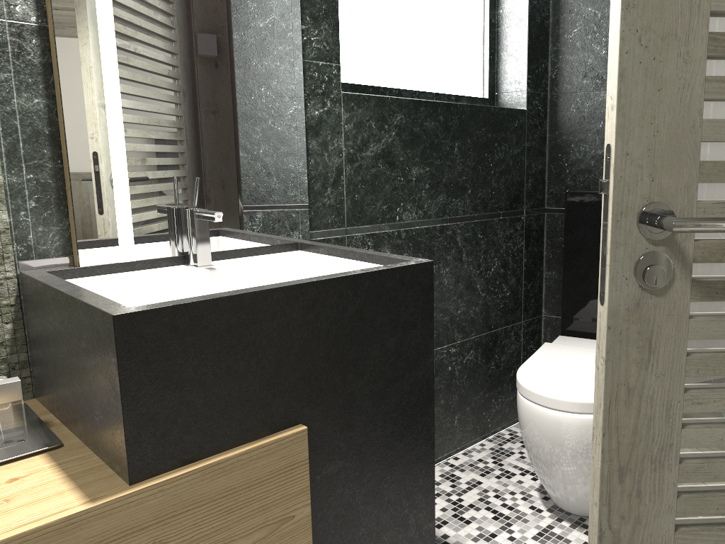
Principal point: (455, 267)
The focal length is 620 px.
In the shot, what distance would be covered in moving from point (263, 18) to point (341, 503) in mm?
1378

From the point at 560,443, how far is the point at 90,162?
161 centimetres

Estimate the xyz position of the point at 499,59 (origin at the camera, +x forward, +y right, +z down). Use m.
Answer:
(2.95, 0.21, -0.99)

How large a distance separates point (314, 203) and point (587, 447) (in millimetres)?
1221

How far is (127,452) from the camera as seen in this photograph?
112 cm

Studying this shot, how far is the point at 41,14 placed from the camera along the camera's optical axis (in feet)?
4.80

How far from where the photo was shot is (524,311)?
10.0ft

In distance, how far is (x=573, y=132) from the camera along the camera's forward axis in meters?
2.97

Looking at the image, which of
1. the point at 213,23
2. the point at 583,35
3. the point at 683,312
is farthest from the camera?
the point at 583,35

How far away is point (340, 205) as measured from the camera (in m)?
2.16

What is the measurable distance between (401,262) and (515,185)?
1.33 metres

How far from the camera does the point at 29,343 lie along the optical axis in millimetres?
1514

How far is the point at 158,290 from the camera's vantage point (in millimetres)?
1572

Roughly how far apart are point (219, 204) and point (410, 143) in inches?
32.7

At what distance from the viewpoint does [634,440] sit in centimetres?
107

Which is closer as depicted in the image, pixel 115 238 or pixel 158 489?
pixel 158 489

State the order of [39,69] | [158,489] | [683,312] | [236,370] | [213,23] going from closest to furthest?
[683,312]
[158,489]
[236,370]
[39,69]
[213,23]

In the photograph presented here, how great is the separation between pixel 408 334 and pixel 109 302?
2.31 ft

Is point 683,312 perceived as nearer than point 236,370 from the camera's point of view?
Yes

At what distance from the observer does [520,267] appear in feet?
9.80

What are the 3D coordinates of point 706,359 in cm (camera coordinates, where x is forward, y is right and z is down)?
(105, 43, 16)

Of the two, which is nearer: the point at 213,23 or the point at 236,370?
the point at 236,370

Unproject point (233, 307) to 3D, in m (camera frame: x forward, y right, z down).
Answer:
(1.24, -0.45, 0.08)
